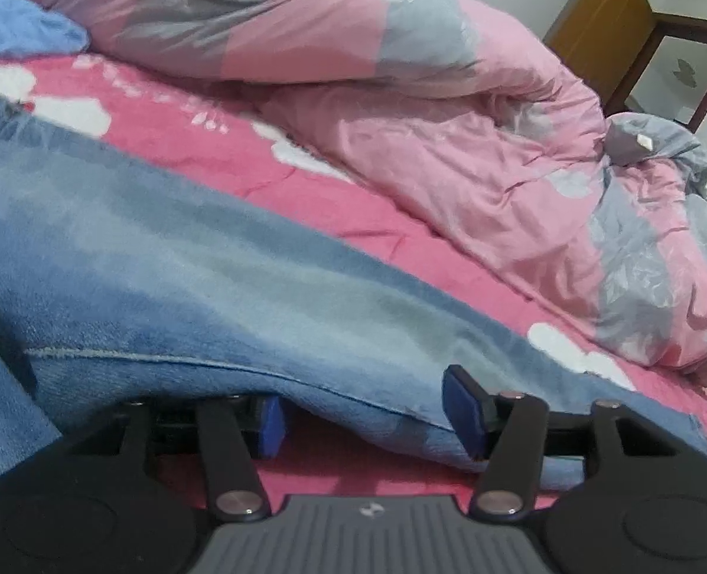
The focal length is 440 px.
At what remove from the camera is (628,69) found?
2084 millimetres

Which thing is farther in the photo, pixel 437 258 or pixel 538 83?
pixel 538 83

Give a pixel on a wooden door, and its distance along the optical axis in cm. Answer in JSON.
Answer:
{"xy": [600, 28], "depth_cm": 179.7}

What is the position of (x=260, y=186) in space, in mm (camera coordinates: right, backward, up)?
(-75, -346, 81)

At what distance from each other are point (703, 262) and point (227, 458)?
0.777 meters

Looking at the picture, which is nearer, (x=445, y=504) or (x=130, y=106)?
(x=445, y=504)

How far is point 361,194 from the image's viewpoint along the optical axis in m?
0.444

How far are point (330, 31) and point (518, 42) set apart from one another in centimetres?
31.0

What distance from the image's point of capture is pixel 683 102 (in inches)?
76.44

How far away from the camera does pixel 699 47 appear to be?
1.717 metres

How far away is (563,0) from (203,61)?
2415mm

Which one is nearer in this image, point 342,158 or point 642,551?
point 642,551

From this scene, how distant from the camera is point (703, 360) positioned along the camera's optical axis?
57.8cm

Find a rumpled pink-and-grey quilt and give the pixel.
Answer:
(485, 116)

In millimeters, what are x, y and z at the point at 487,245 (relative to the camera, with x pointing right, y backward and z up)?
(148, -471, 46)

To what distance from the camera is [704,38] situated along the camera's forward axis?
1623 millimetres

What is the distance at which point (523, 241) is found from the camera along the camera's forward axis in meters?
0.471

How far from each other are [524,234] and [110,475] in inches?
18.96

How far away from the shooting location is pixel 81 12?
0.353 m
